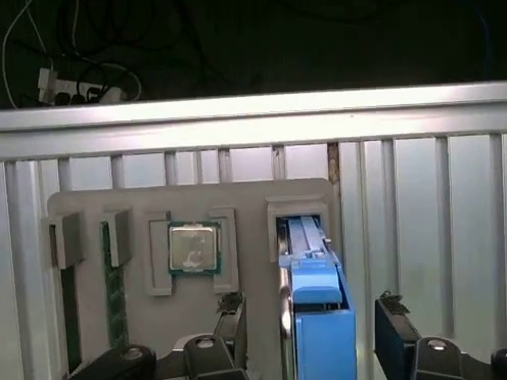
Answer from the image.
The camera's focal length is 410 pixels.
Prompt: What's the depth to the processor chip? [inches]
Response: 11.0 inches

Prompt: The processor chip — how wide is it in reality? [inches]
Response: 1.3 inches

